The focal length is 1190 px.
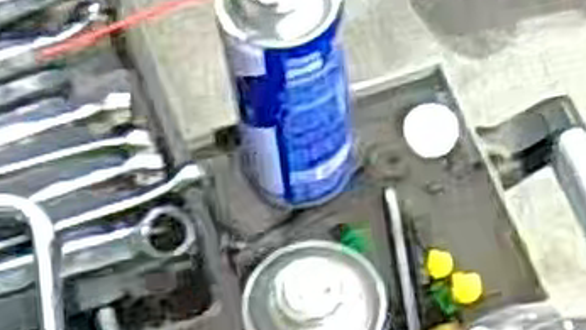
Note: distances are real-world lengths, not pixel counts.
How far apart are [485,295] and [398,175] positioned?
0.093 metres

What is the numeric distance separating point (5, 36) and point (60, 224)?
15.0 centimetres

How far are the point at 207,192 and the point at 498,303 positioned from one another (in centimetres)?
18.3

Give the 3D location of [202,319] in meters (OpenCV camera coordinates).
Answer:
(-0.051, 0.087, 0.674)

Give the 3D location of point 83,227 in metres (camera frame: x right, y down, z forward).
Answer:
(-0.117, 0.035, 0.672)

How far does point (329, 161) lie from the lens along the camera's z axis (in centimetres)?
69.9

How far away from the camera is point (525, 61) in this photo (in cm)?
174.1

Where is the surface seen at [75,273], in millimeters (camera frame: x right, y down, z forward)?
(-119, 59, 657)

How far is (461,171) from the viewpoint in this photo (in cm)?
73.2

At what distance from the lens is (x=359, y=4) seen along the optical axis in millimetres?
1792

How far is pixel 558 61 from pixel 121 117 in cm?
111.8

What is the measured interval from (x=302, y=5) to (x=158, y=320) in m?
0.196

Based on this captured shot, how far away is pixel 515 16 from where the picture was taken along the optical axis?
1735mm

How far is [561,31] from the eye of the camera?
172.5 cm

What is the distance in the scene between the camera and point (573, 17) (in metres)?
1.731

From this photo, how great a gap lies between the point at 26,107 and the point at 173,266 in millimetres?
149

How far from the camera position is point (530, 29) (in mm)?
1740

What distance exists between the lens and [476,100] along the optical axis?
1746 millimetres
